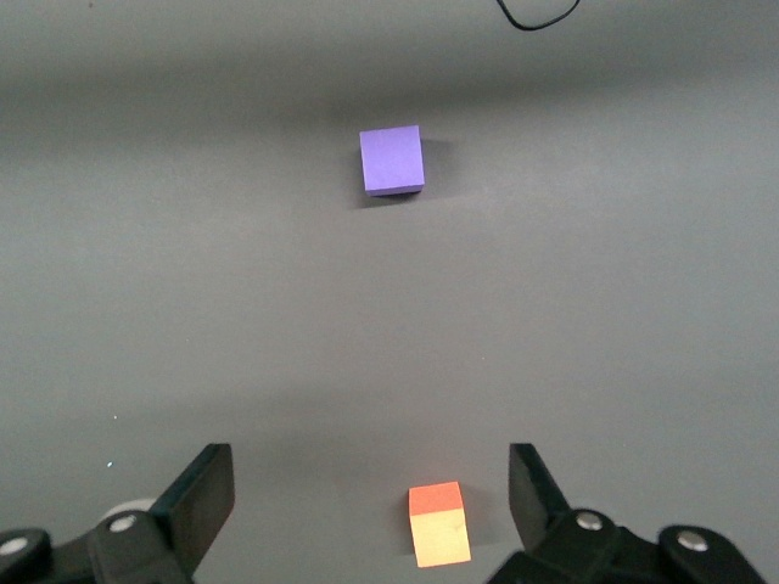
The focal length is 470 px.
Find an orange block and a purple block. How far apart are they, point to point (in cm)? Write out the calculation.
Orange block: at (436, 510), depth ≈ 53.3 cm
Purple block: at (393, 170), depth ≈ 49.0 cm
Offset in the image plane ≈ 37.7 cm
Depth offset = 53.3 - 49.0 = 4.3 cm
Distance = √(offset in the image plane² + depth offset²) = √(37.7² + 4.3²) = 37.9 cm
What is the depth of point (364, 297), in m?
0.557
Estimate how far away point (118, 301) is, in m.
0.565
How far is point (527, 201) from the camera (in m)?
0.541
